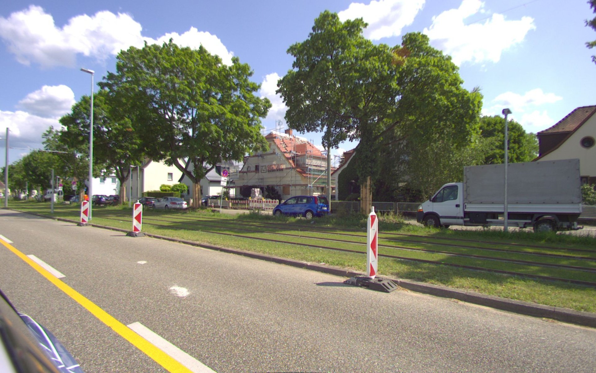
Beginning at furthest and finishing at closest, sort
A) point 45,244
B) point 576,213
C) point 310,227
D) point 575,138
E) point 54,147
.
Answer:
point 54,147, point 575,138, point 310,227, point 576,213, point 45,244

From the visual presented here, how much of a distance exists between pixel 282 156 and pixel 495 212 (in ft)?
94.4

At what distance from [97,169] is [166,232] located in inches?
1621

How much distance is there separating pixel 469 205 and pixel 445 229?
1775mm

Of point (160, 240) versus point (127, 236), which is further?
point (127, 236)

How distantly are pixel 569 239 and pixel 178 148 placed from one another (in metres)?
25.2

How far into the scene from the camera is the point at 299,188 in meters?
37.4

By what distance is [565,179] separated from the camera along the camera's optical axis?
11.2m

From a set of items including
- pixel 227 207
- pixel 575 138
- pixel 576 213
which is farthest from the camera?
pixel 227 207

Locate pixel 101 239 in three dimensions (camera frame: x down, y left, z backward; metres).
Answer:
(1.78, 6.47, -10.45)

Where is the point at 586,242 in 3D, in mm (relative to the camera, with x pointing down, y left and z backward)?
(1690, -8932, -9435)

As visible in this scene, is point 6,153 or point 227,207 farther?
point 6,153

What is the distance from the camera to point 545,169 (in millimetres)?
11553

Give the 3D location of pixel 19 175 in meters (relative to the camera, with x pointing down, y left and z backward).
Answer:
(-2.50, 70.71, -79.91)

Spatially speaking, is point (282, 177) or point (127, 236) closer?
point (127, 236)

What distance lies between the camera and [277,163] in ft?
126

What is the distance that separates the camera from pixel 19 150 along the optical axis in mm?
41165

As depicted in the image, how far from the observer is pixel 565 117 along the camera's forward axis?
79.0 feet

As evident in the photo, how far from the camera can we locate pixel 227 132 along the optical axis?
28.7 m

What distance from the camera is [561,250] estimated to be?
8.65m

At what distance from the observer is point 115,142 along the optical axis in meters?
39.2

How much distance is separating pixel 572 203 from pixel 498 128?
1253 inches

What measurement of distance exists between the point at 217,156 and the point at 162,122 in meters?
5.97
